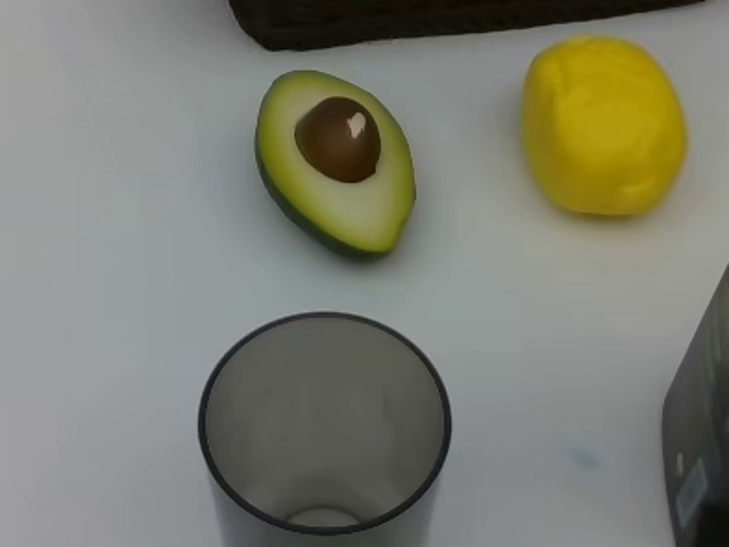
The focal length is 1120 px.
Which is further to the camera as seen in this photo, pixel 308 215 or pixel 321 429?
pixel 308 215

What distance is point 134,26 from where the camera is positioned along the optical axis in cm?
54.5

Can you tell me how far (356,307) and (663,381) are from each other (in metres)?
0.12

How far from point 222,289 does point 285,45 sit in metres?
0.14

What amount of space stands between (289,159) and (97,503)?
0.501 feet

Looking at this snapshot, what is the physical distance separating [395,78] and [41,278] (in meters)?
0.19

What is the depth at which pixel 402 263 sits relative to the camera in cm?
46.7

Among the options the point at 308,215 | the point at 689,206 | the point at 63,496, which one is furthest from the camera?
the point at 689,206

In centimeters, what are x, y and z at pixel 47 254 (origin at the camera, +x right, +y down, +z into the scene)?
(-13.2, -0.8, 46.1)

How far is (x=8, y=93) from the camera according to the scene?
1.686 ft

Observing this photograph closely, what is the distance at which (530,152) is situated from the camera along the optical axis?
479 millimetres

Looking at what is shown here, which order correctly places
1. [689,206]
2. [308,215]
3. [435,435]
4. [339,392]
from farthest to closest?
[689,206] → [308,215] → [339,392] → [435,435]

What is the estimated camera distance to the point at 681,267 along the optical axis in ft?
1.55

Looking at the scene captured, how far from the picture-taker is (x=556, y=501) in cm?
40.7

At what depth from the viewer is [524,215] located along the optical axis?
0.48 meters

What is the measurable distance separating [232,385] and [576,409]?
0.16m

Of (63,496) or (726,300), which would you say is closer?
(726,300)

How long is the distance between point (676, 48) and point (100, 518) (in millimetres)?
348

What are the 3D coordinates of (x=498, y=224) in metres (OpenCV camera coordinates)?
(0.057, -0.021, 0.482)

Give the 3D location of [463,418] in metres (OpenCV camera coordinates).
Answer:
(0.037, 0.055, 0.425)

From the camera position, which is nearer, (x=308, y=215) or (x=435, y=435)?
(x=435, y=435)

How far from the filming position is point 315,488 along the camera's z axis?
1.264ft

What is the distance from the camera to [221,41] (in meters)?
0.54
